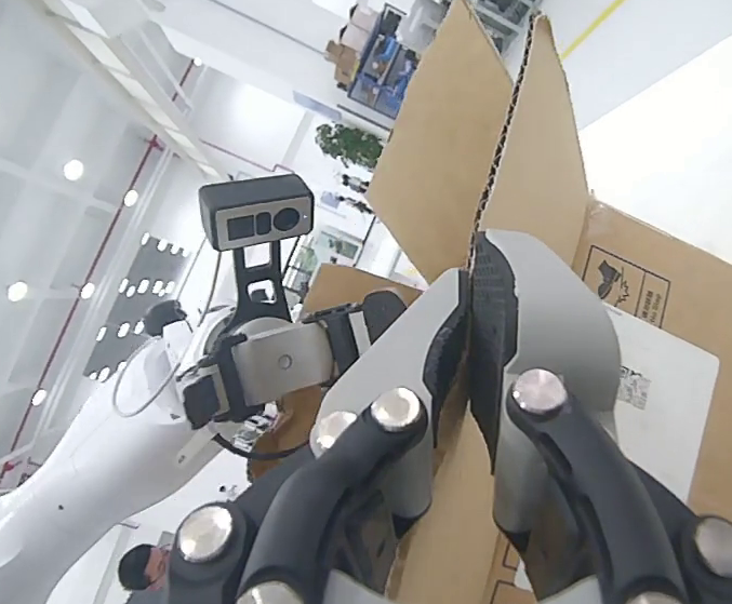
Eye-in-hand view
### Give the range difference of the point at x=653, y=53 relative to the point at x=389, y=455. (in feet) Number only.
6.1

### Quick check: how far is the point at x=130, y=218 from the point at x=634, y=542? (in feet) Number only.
27.4

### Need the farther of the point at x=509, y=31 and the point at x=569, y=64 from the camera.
point at x=509, y=31

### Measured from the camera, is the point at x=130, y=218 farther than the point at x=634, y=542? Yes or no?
yes

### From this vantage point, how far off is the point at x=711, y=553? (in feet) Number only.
0.2

